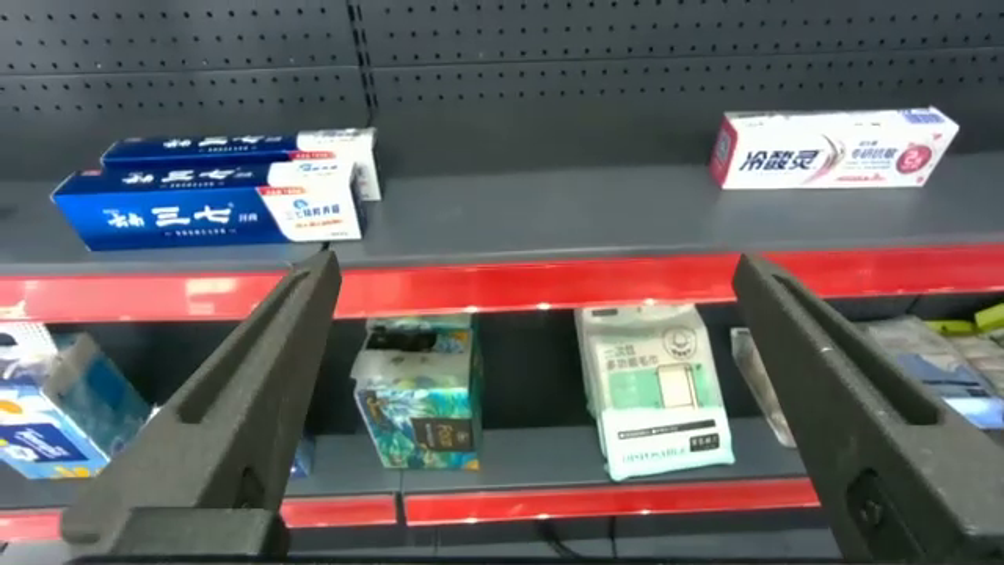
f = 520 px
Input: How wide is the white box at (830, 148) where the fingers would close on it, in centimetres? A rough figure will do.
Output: In reality, the white box at (830, 148) is 6 cm wide.
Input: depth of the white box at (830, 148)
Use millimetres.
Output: The estimated depth of the white box at (830, 148) from the camera is 433 mm.
